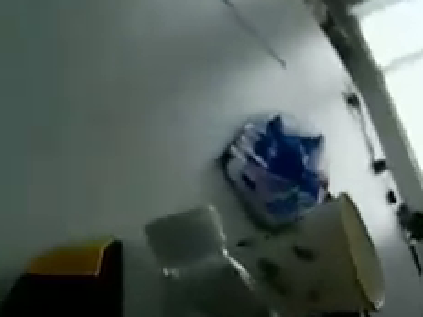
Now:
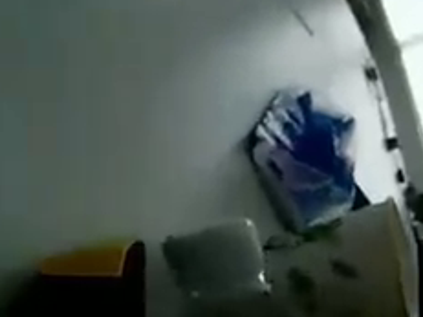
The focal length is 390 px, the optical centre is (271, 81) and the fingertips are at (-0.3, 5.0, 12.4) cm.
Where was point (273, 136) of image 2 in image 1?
[245, 154]
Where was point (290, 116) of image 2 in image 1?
[261, 137]
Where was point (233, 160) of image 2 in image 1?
[209, 176]
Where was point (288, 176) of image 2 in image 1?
[261, 189]
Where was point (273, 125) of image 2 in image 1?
[245, 145]
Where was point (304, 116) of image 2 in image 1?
[276, 137]
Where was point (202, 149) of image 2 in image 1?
[178, 169]
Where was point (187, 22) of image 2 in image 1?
[160, 61]
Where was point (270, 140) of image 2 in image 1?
[242, 157]
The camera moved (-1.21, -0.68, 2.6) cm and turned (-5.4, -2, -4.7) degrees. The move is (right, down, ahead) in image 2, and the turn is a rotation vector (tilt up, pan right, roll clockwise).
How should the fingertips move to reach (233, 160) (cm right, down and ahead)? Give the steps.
Same point in image 1: (209, 176)
Lens distortion: too large to triangulate
Estimated depth ≈ 24.6 cm
Right of the camera = (x - centre x) × depth / focal length = (233 - 271) × 24.6 / 390 = -2.4 cm
Down from the camera = (y - centre y) × depth / focal length = (160 - 81) × 24.6 / 390 = 5.0 cm
From the fingertips = (right, down, depth) - fingertips = (-2.4, 5.0, 24.6) - (-0.3, 5.0, 12.4) = (-2.1, 0.0, 12.2) cm
Between the fingers? no
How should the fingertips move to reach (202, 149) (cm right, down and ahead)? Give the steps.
Same point in image 1: (178, 169)
Lens distortion: too large to triangulate
Estimated depth ≈ 21.7 cm
Right of the camera = (x - centre x) × depth / focal length = (202 - 271) × 21.7 / 390 = -3.8 cm
Down from the camera = (y - centre y) × depth / focal length = (149 - 81) × 21.7 / 390 = 3.8 cm
From the fingertips = (right, down, depth) - fingertips = (-3.8, 3.8, 21.7) - (-0.3, 5.0, 12.4) = (-3.5, -1.2, 9.3) cm
Between the fingers? no
